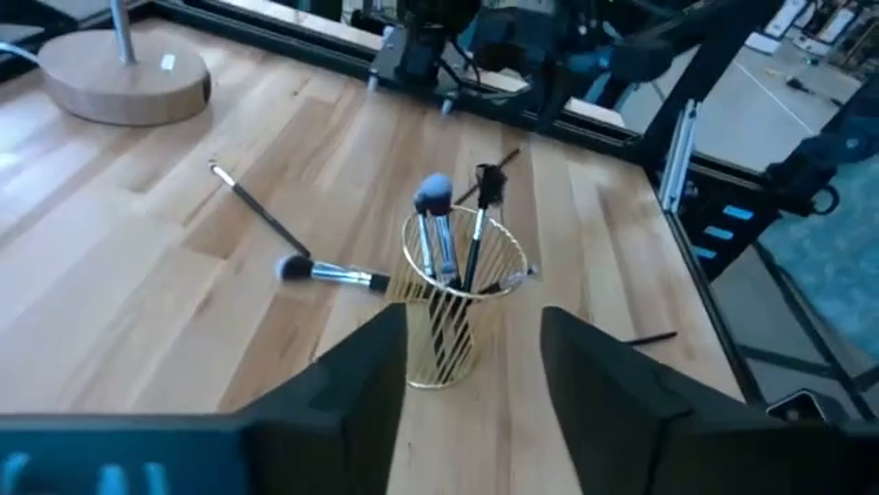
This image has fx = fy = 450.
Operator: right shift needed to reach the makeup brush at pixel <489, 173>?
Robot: Yes.
